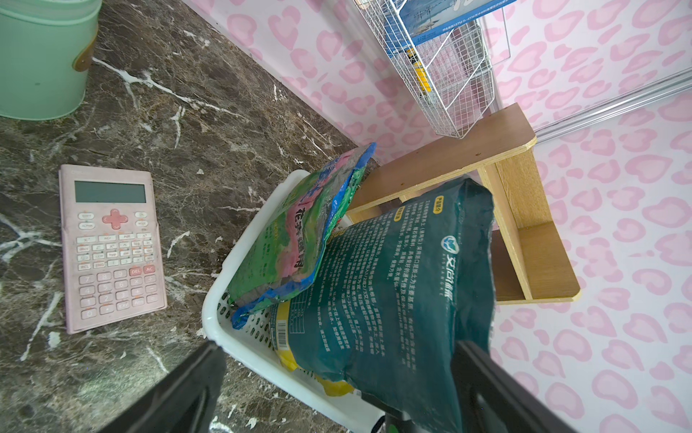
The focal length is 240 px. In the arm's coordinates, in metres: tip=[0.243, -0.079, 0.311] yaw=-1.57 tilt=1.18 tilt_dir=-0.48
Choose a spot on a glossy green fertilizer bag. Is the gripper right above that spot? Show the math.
Glossy green fertilizer bag: pixel (400, 295)
Going straight down, the gripper lands at: (141, 354)
Gap right in the image ≈ 0.105 m
Gap up in the image ≈ 0.039 m
Image right, in the arm's axes = (cos(yaw), sin(yaw)) = (cos(-1.57), sin(-1.57)) = (0.001, -1.000)
Image up, in the arm's axes = (-sin(yaw), cos(yaw)) = (1.000, 0.001)
Move = gap right · image right + gap up · image up = 0.105 · (0.001, -1.000) + 0.039 · (1.000, 0.001) = (0.039, -0.105) m
Goal = tip + move = (0.243, -0.079) + (0.039, -0.105) = (0.282, -0.184) m
Distance to move = √(0.039² + (-0.105)²) = 0.112 m
Lined up (within 0.02 m)? 0.112 ≥ 0.02, so no
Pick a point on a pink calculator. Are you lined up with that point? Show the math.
Pink calculator: pixel (111, 242)
Going straight down, the gripper lands at: (141, 354)
Gap right in the image ≈ -0.064 m
Gap up in the image ≈ 0.102 m
Image right, in the arm's axes = (cos(yaw), sin(yaw)) = (cos(-1.57), sin(-1.57)) = (0.001, -1.000)
Image up, in the arm's axes = (-sin(yaw), cos(yaw)) = (1.000, 0.001)
Move = gap right · image right + gap up · image up = -0.064 · (0.001, -1.000) + 0.102 · (1.000, 0.001) = (0.102, 0.064) m
Goal = tip + move = (0.243, -0.079) + (0.102, 0.064) = (0.345, -0.015) m
Distance to move = √(0.102² + 0.064²) = 0.120 m
Lined up (within 0.02 m)? 0.120 ≥ 0.02, so no
